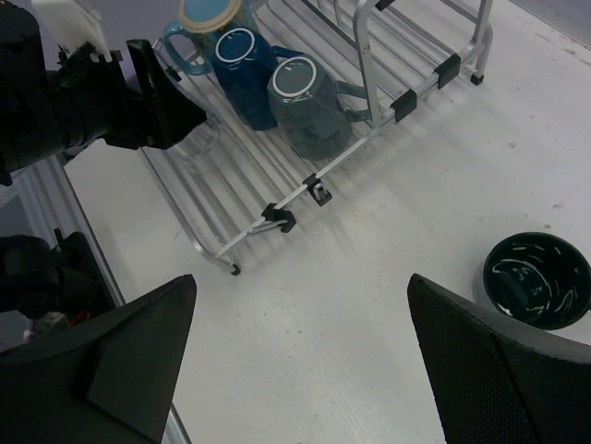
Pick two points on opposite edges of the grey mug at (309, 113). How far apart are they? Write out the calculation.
Actual size ~ 9.1 cm
Opposite edges: (291, 144), (332, 76)
Apparent size = sqrt((332 - 291)**2 + (144 - 76)**2) = 79 px
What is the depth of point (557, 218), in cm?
40.7
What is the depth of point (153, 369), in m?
0.105
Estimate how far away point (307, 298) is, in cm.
45.7
